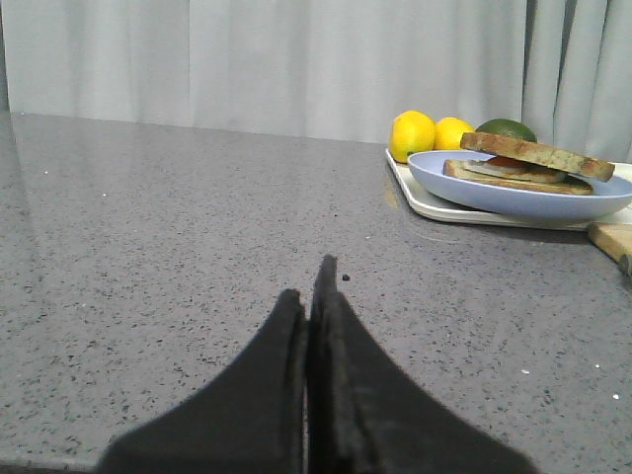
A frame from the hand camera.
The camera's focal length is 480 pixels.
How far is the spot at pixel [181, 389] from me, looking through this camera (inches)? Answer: Roughly 9.1 in from the viewpoint.
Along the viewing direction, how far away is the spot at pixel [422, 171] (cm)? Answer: About 47.9 cm.
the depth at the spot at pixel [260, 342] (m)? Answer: Approximately 0.092 m.
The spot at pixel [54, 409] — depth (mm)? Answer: Approximately 214 mm.
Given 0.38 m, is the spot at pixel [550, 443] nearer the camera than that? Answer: Yes
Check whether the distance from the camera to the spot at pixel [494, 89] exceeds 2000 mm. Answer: No
